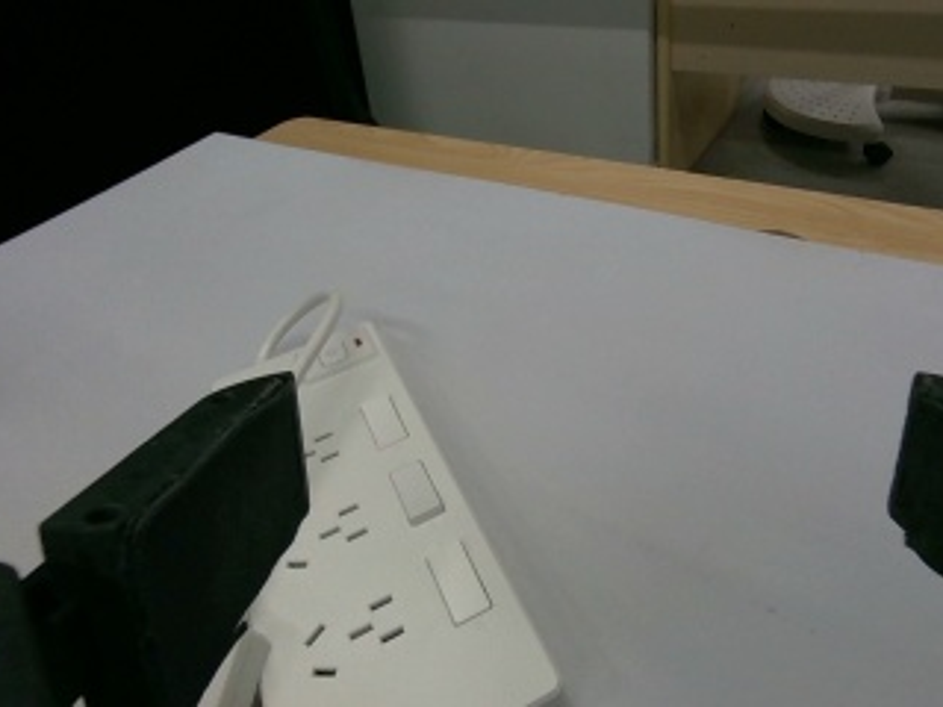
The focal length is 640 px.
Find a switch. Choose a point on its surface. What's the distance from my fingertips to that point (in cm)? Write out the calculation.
Where the fingertips would meet: at (588, 390), depth ≈ 11.2 cm
Switch: at (455, 572), depth ≈ 22.2 cm
Ahead = object depth - fingertip depth = 22.2 - 11.2 = 11.0 cm
Right of the fingertips ≈ -3.8 cm
Down from the fingertips ≈ 7.0 cm
Total distance = sqrt(ahead^2 + right^2 + down^2) = sqrt(11.0^2 + (-3.8)^2 + 7.0^2) = 13.6 cm
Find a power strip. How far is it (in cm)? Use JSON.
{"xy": [390, 614], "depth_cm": 21.4}
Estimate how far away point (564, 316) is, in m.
0.360
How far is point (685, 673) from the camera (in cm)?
21.2
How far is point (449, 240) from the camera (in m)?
0.436
